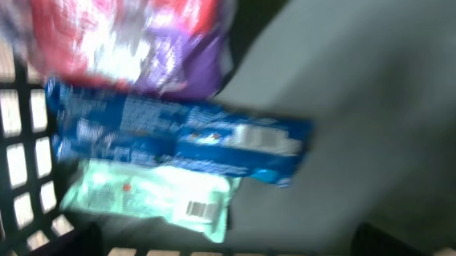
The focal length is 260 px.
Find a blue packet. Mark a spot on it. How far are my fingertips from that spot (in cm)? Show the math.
Where the fingertips would meet: at (223, 237), depth: about 9.5 cm
Blue packet: at (146, 132), depth: about 17.9 cm
Forward = object depth - fingertip depth = 17.9 - 9.5 = 8.4 cm
Right of the fingertips: about -5.4 cm
Down from the fingertips: about -4.3 cm
Distance = sqrt(forward^2 + right^2 + down^2) = sqrt(8.4^2 + (-5.4)^2 + (-4.3)^2) = 10.9 cm
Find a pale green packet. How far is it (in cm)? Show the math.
Position in the image: (184, 196)
Edges: (80, 179), (226, 210)
Apparent size = sqrt((226 - 80)^2 + (210 - 179)^2) = 149 px
Actual size: about 11.6 cm
Distance = focal length * actual size / apparent size = 260 * 11.6 / 149 = 20.2 cm
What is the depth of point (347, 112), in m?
0.215
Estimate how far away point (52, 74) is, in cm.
15.5
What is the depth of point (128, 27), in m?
0.127
